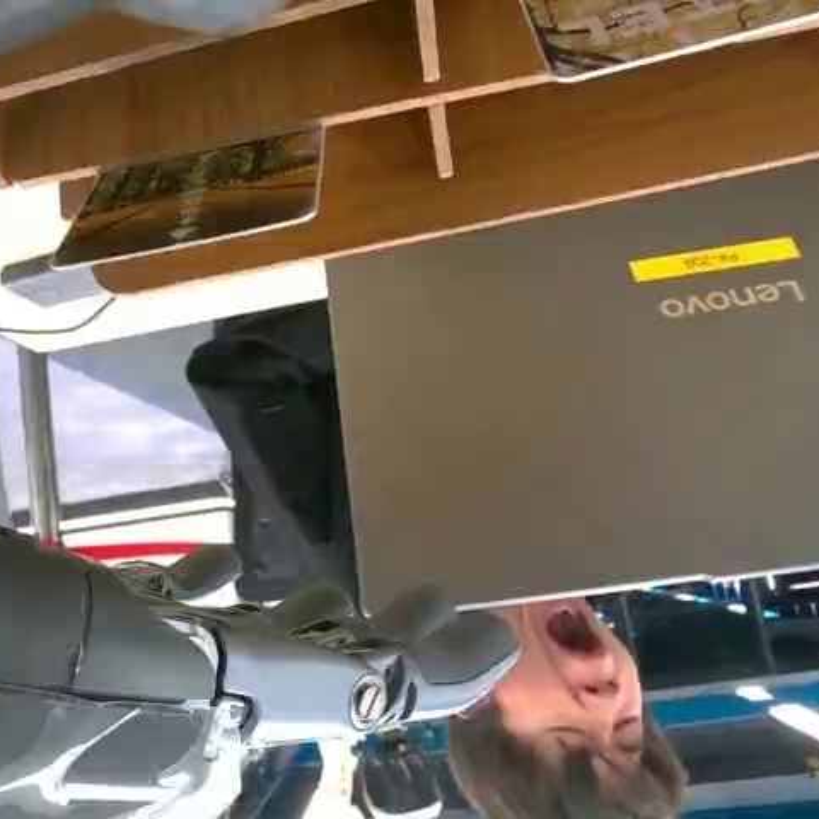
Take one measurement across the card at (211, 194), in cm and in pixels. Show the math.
Actual span ≈ 5.4 cm
Edges: (73, 223), (322, 172)
Apparent span = √((322 - 73)² + (223 - 172)²) = 254 px
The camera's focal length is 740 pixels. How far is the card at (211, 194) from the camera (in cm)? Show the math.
Distance from the camera = focal length × actual span / apparent span = 740 × 5.4 / 254 = 15.7 cm
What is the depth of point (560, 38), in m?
0.120
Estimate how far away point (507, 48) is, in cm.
15.5
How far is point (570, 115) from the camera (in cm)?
18.1
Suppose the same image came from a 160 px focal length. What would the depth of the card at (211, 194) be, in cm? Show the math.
Distance from the camera = focal length × actual span / apparent span = 160 × 5.4 / 254 = 3.4 cm
